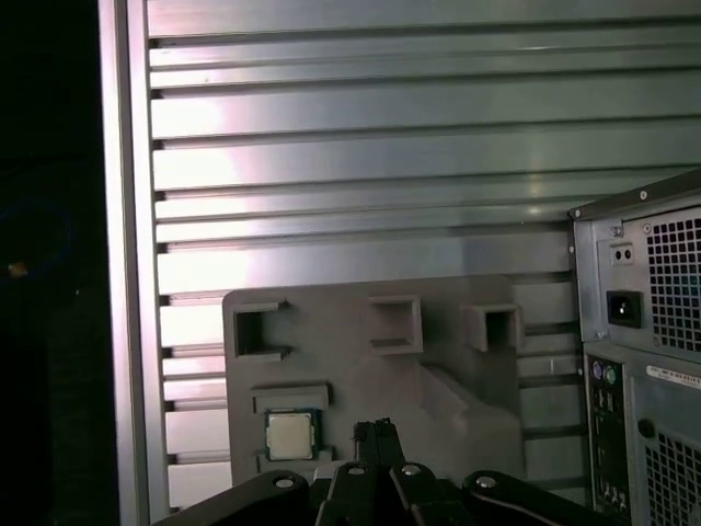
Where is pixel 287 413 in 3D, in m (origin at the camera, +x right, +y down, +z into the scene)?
(-0.045, 0.103, 0.307)

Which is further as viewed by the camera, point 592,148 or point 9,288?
point 9,288

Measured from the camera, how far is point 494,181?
0.337 metres

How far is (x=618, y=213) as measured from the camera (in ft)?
0.951

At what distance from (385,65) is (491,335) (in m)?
0.224

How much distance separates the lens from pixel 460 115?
33.8cm

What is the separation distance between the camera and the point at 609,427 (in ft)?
0.968

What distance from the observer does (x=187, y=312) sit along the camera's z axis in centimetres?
32.7

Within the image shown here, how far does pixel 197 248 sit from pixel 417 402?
0.203 meters

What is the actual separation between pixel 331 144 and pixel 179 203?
0.411 ft

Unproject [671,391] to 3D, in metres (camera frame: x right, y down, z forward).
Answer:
(0.178, 0.068, 0.237)

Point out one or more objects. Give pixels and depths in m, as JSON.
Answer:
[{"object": "cpu", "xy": [289, 435], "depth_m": 0.305}]

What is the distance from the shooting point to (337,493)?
0.096 metres

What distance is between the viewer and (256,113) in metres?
0.334

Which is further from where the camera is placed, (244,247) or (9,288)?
(9,288)

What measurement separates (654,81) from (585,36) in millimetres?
66

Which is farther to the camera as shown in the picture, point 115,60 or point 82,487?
point 82,487

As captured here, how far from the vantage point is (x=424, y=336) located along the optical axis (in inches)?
12.82
